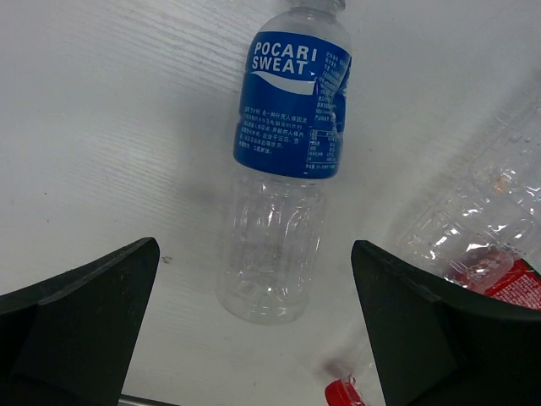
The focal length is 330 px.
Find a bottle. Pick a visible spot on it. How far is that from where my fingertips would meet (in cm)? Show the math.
Where the fingertips would meet: at (254, 245), depth ≈ 14.9 cm
Bottle: at (292, 110), depth ≈ 16.5 cm
Ahead = object depth − fingertip depth = 16.5 − 14.9 = 1.6 cm
Right of the fingertips ≈ 1.8 cm
Down from the fingertips ≈ -6.6 cm
Distance = √(ahead² + right² + down²) = √(1.6² + 1.8² + (-6.6)²) = 7.0 cm
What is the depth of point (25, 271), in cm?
23.5
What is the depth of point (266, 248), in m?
0.250
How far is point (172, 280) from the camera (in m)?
0.250
